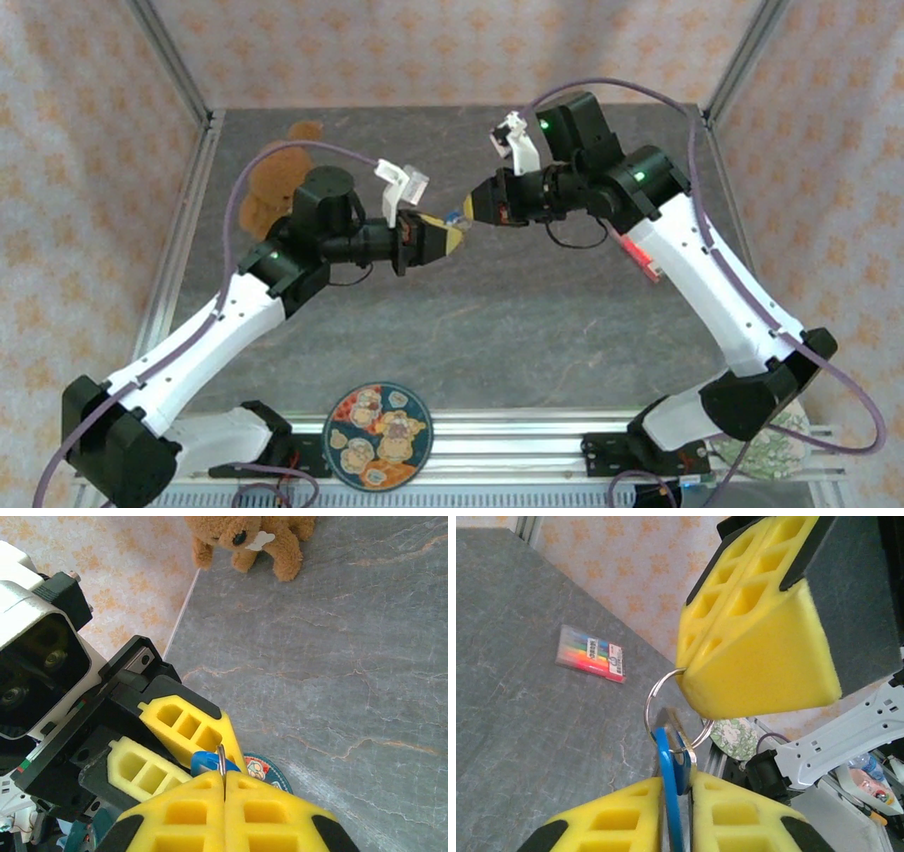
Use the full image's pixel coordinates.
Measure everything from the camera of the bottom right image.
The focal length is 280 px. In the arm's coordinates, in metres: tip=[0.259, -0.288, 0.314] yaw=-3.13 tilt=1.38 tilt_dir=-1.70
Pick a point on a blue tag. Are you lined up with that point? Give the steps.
Blue tag: pixel (669, 796)
Going straight down, the gripper lands at: (680, 786)
Error right in the image ≈ -0.013 m
Error up in the image ≈ -0.015 m
Image right, in the arm's axes = (cos(yaw), sin(yaw)) = (cos(-3.13), sin(-3.13)) = (-1.000, -0.012)
Image up, in the arm's axes = (-sin(yaw), cos(yaw)) = (0.012, -1.000)
Move = error right × image right + error up × image up = -0.013 × (-1.000, -0.012) + (-0.015) × (0.012, -1.000) = (0.013, 0.015) m
Target = tip + move = (0.259, -0.288) + (0.013, 0.015) = (0.272, -0.273) m
Length of the move = √(0.013² + 0.015²) = 0.01985 m
Lined up (within 0.02 m)? 0.01985 < 0.02, so yes
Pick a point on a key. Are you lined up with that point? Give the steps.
Key: pixel (690, 758)
Going straight down, the gripper lands at: (680, 786)
Error right in the image ≈ -0.009 m, after correcting for the viewing angle (in raw pixels, the point is right of the landing spot)
Error up in the image ≈ -0.003 m
Image right, in the arm's axes = (cos(yaw), sin(yaw)) = (cos(-3.13), sin(-3.13)) = (-1.000, -0.012)
Image up, in the arm's axes = (-sin(yaw), cos(yaw)) = (0.012, -1.000)
Move = error right × image right + error up × image up = -0.009 × (-1.000, -0.012) + (-0.003) × (0.012, -1.000) = (0.009, 0.003) m
Target = tip + move = (0.259, -0.288) + (0.009, 0.003) = (0.268, -0.285) m
Length of the move = √(0.009² + 0.003²) = 0.009 m
Lined up (within 0.02 m)? 0.009 < 0.02, so yes
